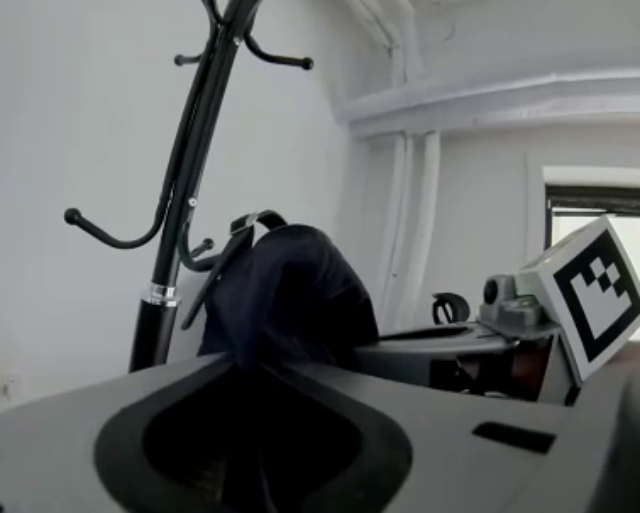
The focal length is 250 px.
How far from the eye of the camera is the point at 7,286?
1.338 ft

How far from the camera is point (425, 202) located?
4.876 ft

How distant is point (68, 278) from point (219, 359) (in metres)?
0.887

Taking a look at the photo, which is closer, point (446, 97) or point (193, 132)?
point (193, 132)

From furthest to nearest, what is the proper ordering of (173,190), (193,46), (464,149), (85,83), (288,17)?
(464,149) > (288,17) > (193,46) > (85,83) > (173,190)

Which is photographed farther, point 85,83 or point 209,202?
point 209,202

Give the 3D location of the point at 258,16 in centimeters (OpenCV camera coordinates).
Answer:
(-23.3, -123.3, 96.3)

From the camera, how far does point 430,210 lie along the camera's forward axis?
1.475m

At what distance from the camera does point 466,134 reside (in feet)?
5.031

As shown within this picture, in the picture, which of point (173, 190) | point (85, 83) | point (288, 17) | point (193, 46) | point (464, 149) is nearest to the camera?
point (173, 190)

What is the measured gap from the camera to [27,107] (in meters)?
0.361

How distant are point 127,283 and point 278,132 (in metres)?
0.980

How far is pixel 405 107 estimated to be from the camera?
1.397 meters

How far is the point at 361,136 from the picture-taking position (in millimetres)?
1699

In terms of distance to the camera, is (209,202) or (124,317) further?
(209,202)

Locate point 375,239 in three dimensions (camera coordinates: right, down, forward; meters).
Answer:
(0.355, -0.106, 1.692)

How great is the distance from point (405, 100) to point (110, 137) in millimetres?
1480

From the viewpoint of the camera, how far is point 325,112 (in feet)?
4.774

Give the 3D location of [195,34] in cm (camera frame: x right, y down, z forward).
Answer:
(-46.0, -93.4, 74.6)

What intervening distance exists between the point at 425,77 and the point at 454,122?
0.986 ft

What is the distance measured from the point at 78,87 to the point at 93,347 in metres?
0.927

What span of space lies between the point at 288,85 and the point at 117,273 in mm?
1232

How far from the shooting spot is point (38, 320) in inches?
19.48
